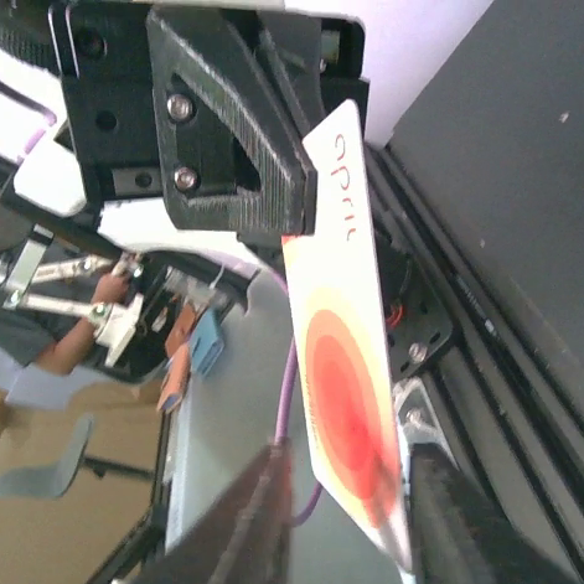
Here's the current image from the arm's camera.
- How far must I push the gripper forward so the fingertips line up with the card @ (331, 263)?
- around 2.2 centimetres
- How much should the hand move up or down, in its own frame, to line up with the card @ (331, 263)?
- up 3.4 centimetres
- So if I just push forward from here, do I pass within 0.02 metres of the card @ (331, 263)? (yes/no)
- no
